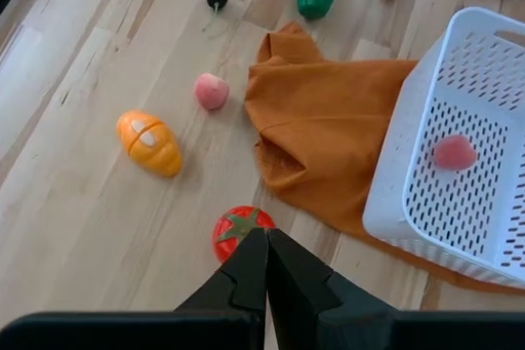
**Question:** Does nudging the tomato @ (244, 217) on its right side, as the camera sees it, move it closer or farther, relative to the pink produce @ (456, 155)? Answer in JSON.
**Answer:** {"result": "farther"}

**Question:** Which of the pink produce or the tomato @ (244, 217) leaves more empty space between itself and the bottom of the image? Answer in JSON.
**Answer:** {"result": "the pink produce"}

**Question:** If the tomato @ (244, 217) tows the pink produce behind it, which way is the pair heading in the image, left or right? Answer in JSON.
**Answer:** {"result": "left"}

